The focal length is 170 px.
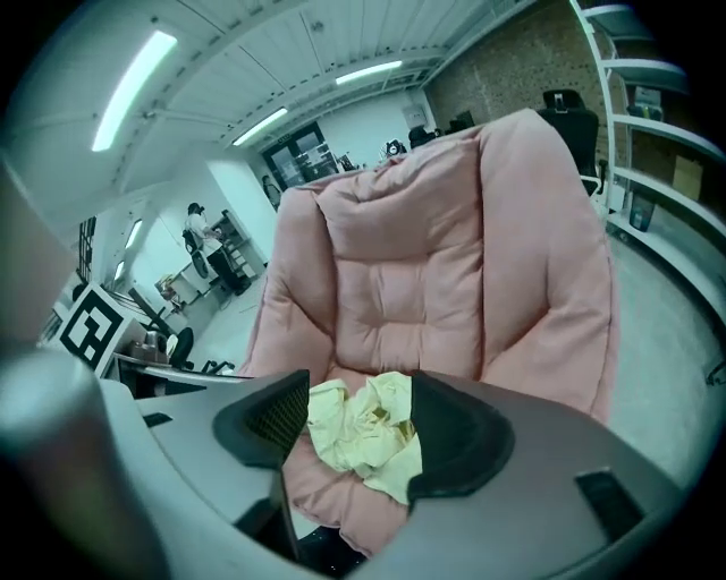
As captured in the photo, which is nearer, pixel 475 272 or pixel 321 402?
pixel 475 272

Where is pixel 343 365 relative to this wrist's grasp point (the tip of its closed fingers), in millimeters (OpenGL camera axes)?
(-43, -158, -328)

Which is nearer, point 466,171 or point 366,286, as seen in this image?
point 466,171

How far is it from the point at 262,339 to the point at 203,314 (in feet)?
11.472

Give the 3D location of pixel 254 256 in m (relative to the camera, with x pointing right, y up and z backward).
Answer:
(-2.098, 0.596, -3.013)

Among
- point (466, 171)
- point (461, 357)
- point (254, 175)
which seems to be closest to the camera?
point (466, 171)

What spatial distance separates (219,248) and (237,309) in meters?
1.316

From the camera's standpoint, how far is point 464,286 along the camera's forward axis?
0.910 feet

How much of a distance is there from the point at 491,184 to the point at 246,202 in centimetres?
407.4

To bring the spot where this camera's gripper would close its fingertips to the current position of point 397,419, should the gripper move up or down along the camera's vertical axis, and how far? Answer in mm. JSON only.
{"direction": "down", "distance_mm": 179}

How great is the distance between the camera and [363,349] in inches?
15.94

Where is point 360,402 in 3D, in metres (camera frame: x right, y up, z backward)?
(-0.004, -0.230, -0.303)

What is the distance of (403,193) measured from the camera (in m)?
0.285

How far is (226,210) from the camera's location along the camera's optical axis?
98.75 inches

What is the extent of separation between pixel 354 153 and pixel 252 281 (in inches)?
167.07

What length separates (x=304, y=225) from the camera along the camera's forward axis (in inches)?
16.06

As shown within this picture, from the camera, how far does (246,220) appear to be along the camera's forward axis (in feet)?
9.348

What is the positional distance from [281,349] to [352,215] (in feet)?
1.106

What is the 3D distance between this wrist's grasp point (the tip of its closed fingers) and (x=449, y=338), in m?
0.259

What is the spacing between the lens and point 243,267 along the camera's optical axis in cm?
284.5

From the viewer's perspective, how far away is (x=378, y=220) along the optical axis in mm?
326

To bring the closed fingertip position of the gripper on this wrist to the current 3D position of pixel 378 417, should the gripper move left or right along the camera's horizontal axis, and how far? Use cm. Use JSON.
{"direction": "right", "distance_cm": 3.7}

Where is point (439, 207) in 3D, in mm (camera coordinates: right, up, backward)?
(135, 138, -269)

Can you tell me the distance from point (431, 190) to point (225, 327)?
281.1 centimetres

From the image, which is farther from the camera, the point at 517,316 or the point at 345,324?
the point at 345,324

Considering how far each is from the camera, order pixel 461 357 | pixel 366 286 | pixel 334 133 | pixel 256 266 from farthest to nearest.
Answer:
pixel 334 133 → pixel 256 266 → pixel 366 286 → pixel 461 357

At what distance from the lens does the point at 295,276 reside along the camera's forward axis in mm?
406
